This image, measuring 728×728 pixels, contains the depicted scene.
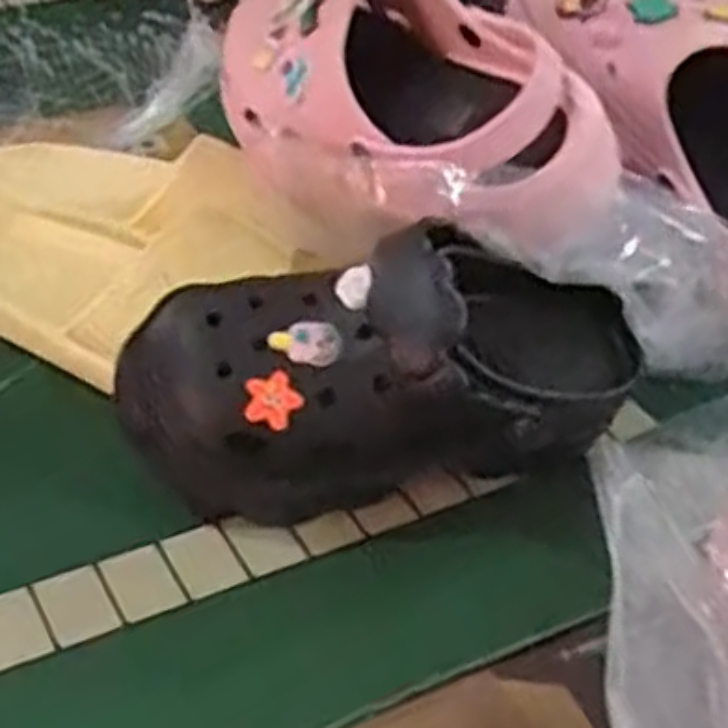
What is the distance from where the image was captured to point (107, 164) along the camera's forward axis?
2.412 feet

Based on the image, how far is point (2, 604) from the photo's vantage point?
479 millimetres

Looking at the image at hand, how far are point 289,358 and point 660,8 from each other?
29.9 cm

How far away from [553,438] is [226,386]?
16.4 cm

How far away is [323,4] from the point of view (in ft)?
1.979

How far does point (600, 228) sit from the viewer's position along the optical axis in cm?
54.4

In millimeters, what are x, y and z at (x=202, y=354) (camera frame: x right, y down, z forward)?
(-74, -4, 496)

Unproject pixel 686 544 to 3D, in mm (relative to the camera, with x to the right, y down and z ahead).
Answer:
(136, 78, 479)

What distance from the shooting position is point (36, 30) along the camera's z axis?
92.5 cm

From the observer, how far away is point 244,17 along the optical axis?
2.225 ft

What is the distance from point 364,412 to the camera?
490 mm

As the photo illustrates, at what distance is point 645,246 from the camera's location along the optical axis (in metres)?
0.537

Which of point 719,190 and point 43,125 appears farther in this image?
point 43,125

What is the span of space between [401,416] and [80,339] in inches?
7.84

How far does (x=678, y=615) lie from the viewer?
0.458 meters

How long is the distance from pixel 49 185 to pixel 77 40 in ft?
0.882

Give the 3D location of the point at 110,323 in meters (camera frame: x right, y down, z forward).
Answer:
(-0.136, -0.022, 0.582)

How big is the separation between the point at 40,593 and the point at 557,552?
245mm

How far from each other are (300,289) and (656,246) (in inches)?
6.66
